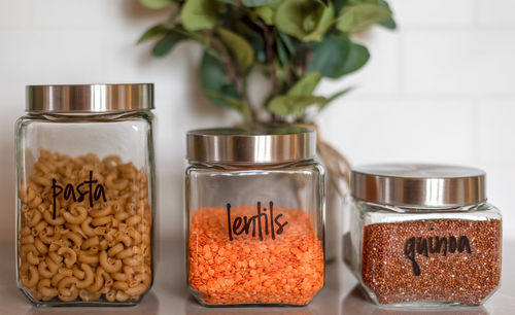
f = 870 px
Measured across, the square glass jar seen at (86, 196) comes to 4 inches.
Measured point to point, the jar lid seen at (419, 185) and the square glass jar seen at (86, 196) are 11 inches apart.
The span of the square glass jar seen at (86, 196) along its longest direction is 7 inches.
